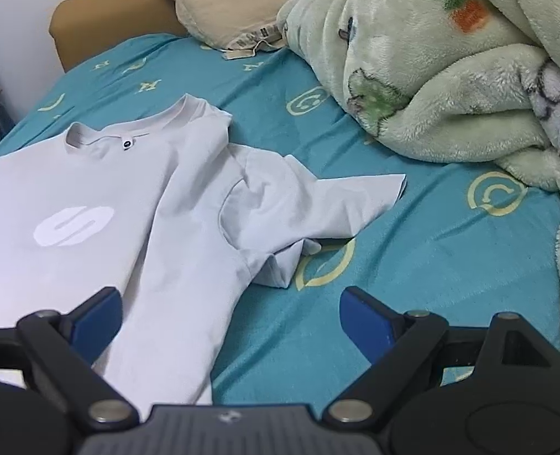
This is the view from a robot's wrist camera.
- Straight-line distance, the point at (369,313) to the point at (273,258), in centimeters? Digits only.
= 20.7
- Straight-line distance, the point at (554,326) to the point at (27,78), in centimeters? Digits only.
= 147.6
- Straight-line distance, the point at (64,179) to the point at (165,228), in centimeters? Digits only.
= 21.6
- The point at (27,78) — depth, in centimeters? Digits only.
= 112.3
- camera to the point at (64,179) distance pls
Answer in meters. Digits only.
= 0.473
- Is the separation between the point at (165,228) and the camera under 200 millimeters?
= No.
